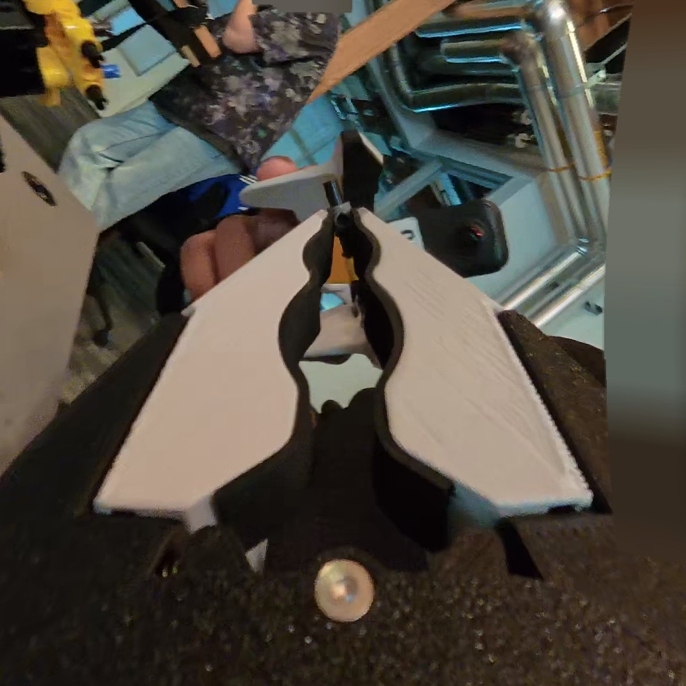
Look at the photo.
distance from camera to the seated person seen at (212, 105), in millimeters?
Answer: 1610
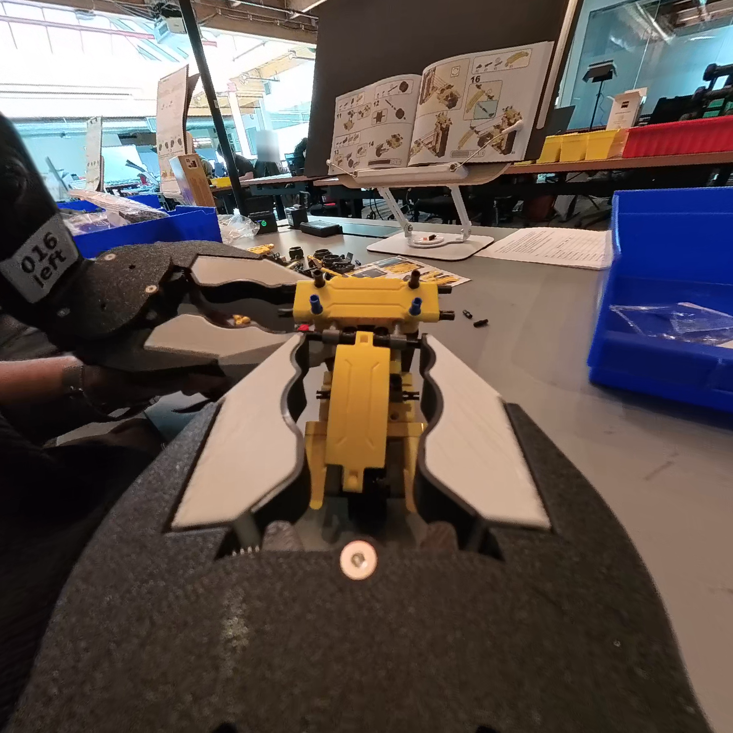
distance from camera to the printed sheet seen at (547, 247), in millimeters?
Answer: 540
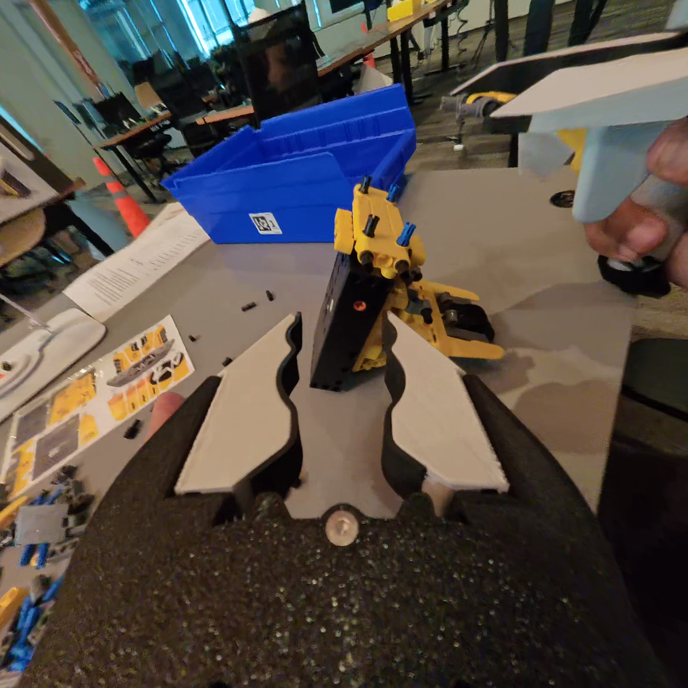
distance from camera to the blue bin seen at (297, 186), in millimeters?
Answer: 313
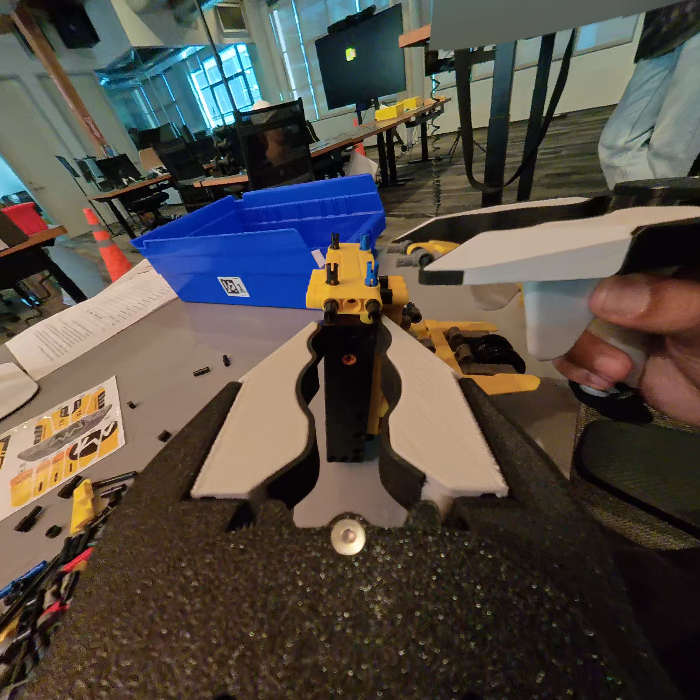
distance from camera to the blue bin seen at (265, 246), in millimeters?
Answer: 312
